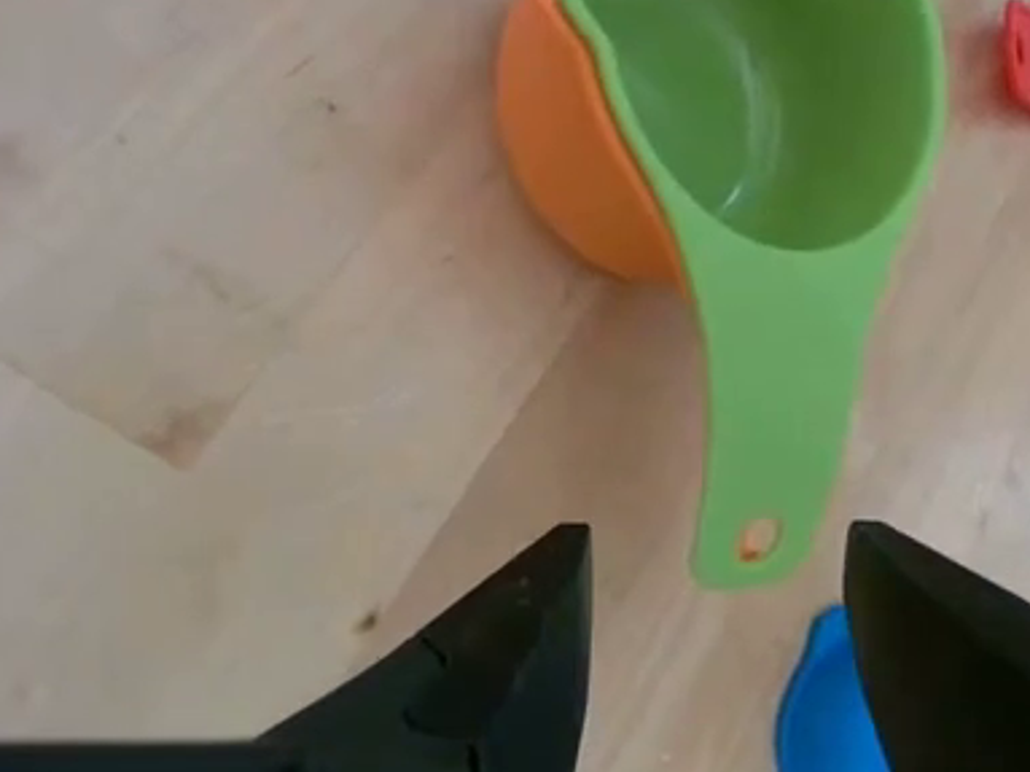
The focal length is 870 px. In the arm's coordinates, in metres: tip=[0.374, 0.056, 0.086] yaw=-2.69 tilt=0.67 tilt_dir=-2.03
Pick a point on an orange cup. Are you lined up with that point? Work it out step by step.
Orange cup: pixel (571, 157)
Spot straight below the gripper: (473, 527)
Error right in the picture ≈ 0.004 m
Error up in the picture ≈ 0.068 m
Picture right, in the arm's axes = (cos(yaw), sin(yaw)) = (cos(-2.69), sin(-2.69)) = (-0.900, -0.436)
Picture up, in the arm's axes = (-sin(yaw), cos(yaw)) = (0.436, -0.900)
Move = error right × picture right + error up × picture up = 0.004 × (-0.900, -0.436) + 0.068 × (0.436, -0.900) = (0.026, -0.063) m
Goal = tip + move = (0.374, 0.056) + (0.026, -0.063) = (0.400, -0.007) m
Length of the move = √(0.026² + (-0.063)²) = 0.068 m
Lined up (within 0.02 m)? 0.068 ≥ 0.02, so no
